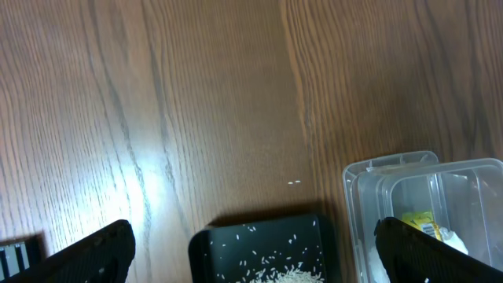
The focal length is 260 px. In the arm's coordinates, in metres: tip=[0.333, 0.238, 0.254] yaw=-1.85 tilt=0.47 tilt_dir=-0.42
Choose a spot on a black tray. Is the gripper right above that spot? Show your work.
Black tray: pixel (266, 236)
Going straight down, the gripper lands at: (238, 168)
Error right in the picture ≈ 0.040 m
Error up in the picture ≈ -0.096 m
Picture right, in the arm's axes = (cos(yaw), sin(yaw)) = (cos(-1.85), sin(-1.85)) = (-0.276, -0.961)
Picture up, in the arm's axes = (-sin(yaw), cos(yaw)) = (0.961, -0.276)
Move = error right × picture right + error up × picture up = 0.040 × (-0.276, -0.961) + (-0.096) × (0.961, -0.276) = (-0.103, -0.012) m
New position = tip + move = (0.333, 0.238) + (-0.103, -0.012) = (0.230, 0.226) m
Distance to move = √((-0.103)² + (-0.012)²) = 0.104 m
Lined up (within 0.02 m)? 0.104 ≥ 0.02, so no
